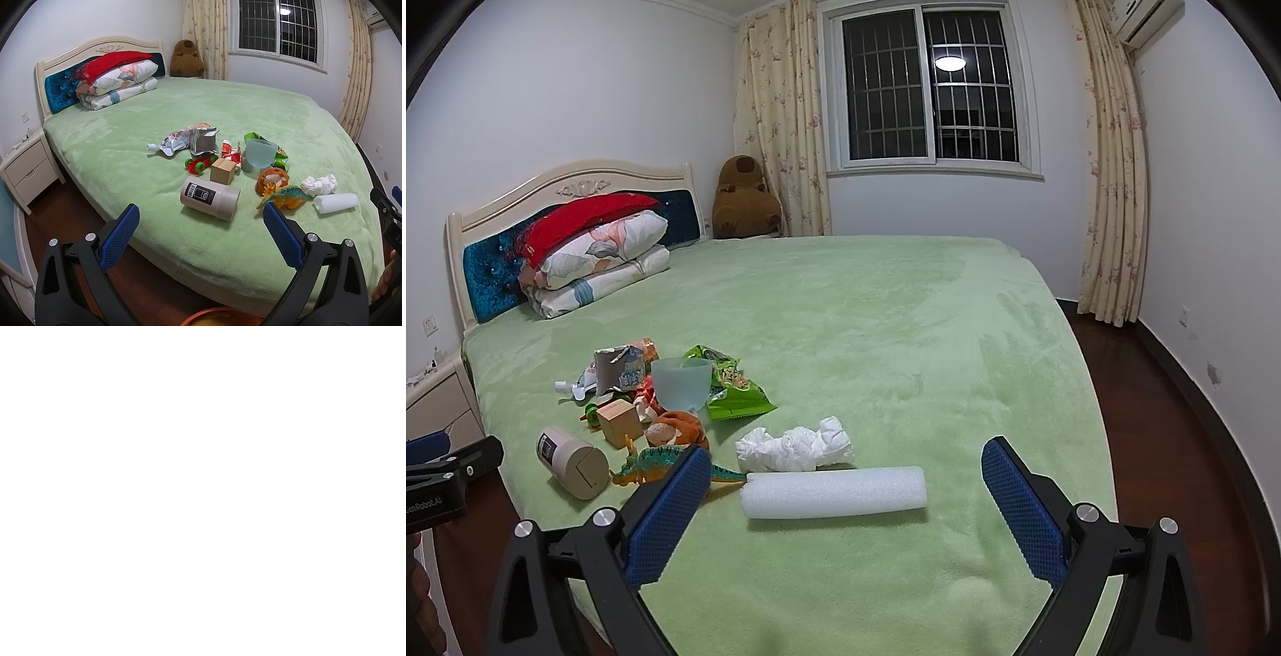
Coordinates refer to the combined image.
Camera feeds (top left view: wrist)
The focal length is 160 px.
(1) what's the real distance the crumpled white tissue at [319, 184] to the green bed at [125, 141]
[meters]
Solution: 0.525
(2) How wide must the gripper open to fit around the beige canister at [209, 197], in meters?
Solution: 0.044
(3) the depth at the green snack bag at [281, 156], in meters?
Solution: 0.278
